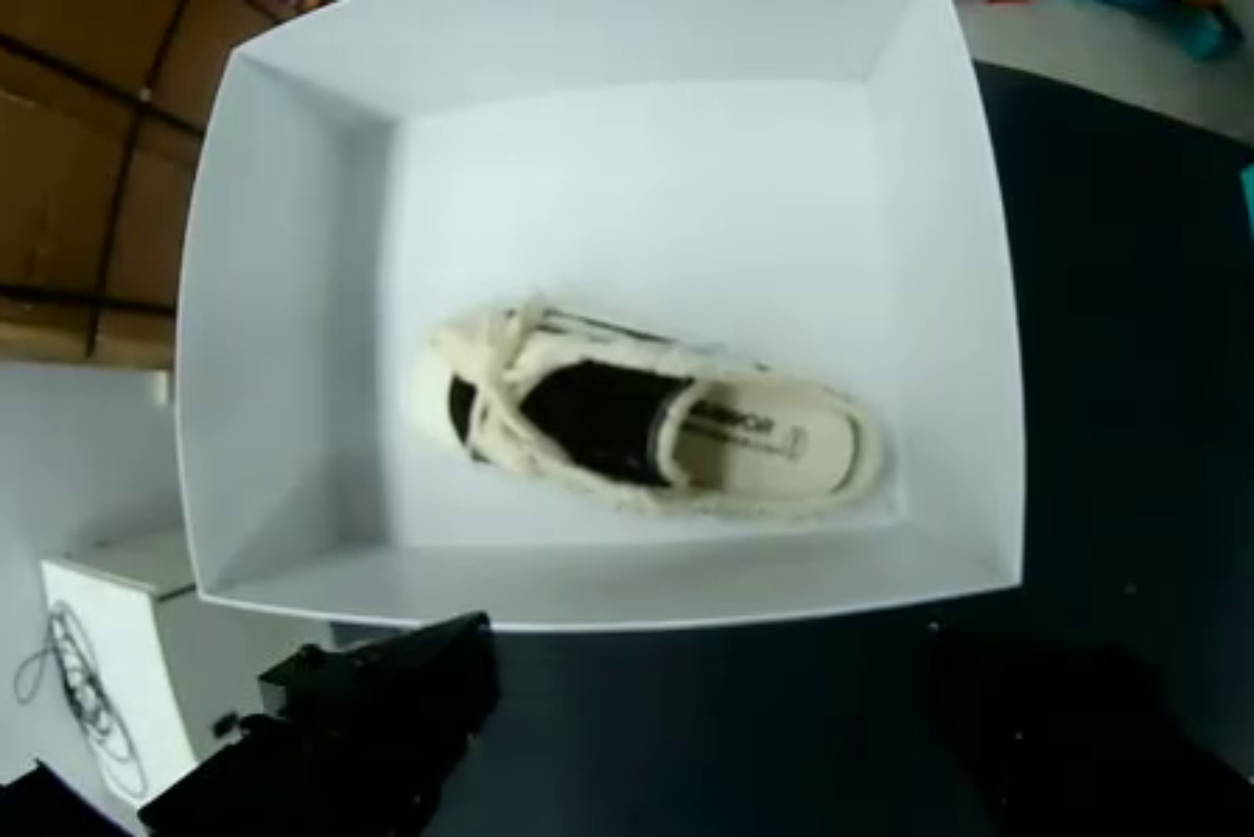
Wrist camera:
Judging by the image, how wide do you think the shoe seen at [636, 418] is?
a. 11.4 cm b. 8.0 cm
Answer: b
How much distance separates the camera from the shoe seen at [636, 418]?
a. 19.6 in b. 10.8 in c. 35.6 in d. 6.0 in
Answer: b
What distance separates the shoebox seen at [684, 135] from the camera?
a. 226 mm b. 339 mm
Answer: b
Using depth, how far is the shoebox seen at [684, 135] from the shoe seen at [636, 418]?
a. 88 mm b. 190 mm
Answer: b
